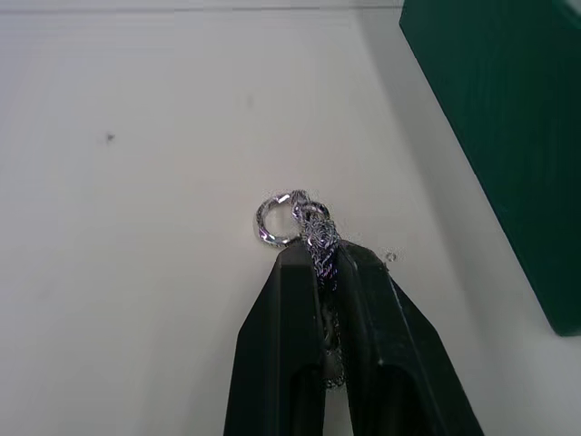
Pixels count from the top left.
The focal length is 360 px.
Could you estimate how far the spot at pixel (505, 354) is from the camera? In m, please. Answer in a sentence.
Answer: The spot at pixel (505, 354) sits 0.098m from the camera.
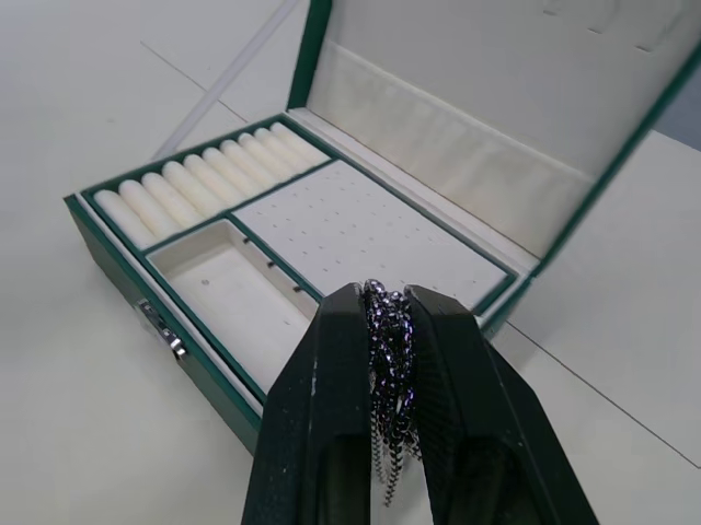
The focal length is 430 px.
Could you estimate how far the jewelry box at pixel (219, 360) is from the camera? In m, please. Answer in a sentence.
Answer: The jewelry box at pixel (219, 360) sits 0.185m from the camera.
